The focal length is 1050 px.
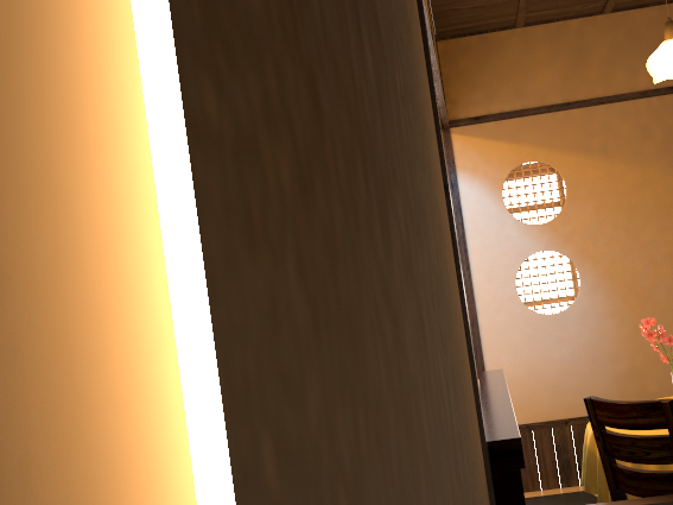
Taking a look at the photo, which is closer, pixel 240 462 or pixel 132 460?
pixel 240 462

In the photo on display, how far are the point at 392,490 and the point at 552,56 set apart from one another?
262 inches

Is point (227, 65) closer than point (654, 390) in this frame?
Yes

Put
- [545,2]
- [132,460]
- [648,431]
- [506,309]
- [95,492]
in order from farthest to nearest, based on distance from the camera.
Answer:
[506,309] → [545,2] → [648,431] → [132,460] → [95,492]

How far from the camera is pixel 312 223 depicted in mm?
409

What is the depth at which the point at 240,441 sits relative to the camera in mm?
248

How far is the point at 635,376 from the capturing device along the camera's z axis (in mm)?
6799

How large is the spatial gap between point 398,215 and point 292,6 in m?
0.48

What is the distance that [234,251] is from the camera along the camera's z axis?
0.89ft

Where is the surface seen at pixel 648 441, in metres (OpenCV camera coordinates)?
(1.10, 0.66, 3.67)

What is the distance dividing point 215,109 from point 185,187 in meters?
3.05

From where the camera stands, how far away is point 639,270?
680 cm

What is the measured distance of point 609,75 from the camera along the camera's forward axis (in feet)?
22.5

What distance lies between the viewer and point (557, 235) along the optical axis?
6.88 meters

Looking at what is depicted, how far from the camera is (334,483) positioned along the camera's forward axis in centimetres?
37

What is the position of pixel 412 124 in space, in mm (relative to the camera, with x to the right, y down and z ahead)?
(107, -181, 1479)

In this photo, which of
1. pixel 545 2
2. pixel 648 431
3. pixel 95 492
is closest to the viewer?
pixel 95 492

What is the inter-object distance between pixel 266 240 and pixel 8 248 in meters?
0.07

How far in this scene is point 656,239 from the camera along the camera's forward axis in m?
6.79

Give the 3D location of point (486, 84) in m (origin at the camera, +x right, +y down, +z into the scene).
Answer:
(1.00, -1.11, 6.95)

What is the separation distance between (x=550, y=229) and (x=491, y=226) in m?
0.38

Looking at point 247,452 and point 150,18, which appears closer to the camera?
point 247,452

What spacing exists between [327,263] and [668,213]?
22.0 ft
